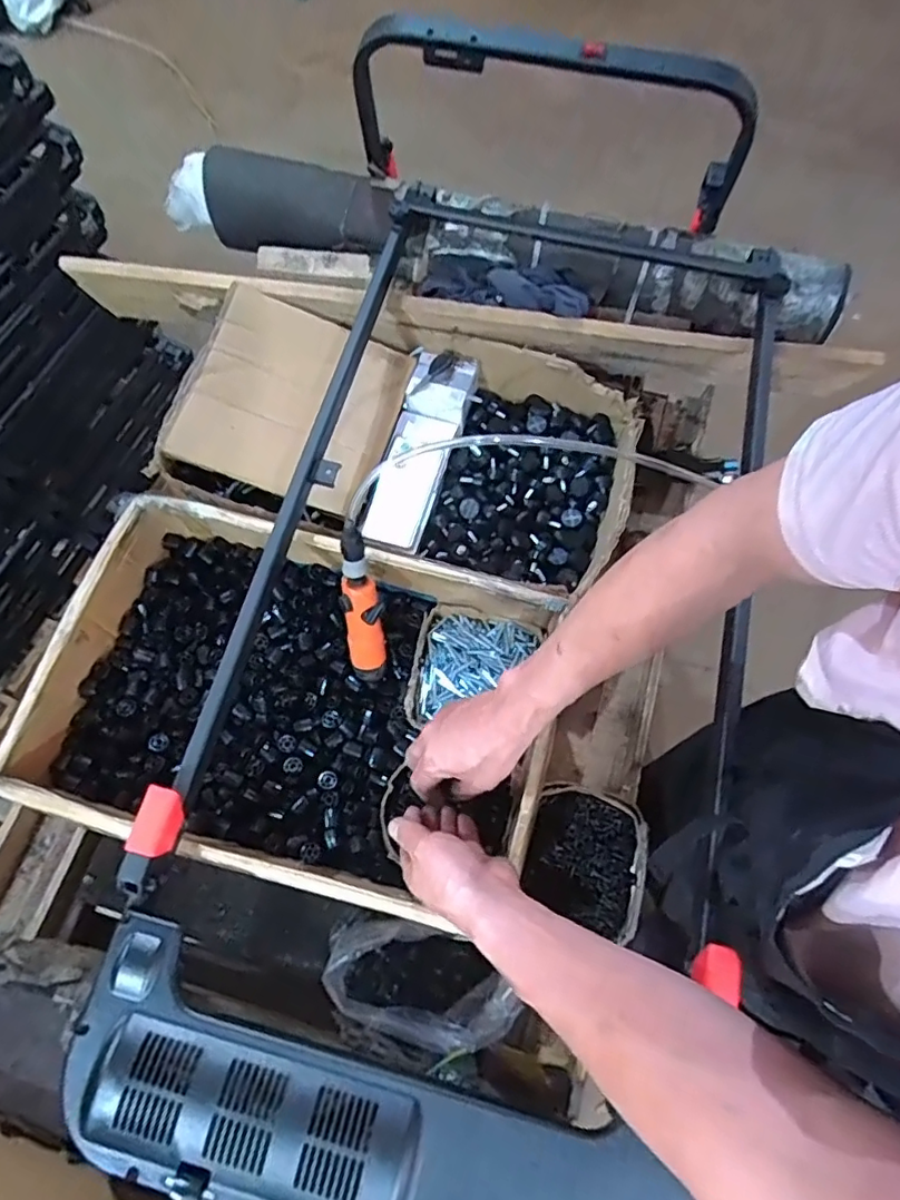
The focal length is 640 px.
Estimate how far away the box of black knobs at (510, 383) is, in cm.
84.5
